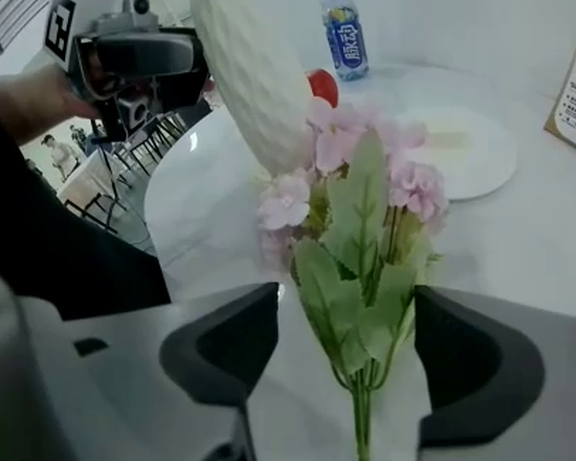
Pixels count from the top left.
**Question:** Which is at a greater distance from the camera, the spot at (x=186, y=275) or the spot at (x=443, y=251)?
A. the spot at (x=443, y=251) B. the spot at (x=186, y=275)
**Answer:** B.

**Question:** Tell me whether the spot at (x=379, y=80) is closer to the camera than the spot at (x=501, y=288).
A. No B. Yes
**Answer:** A.

**Question:** hey which is further back, the spot at (x=161, y=142) or the spot at (x=480, y=256)
A. the spot at (x=161, y=142) B. the spot at (x=480, y=256)
**Answer:** A.

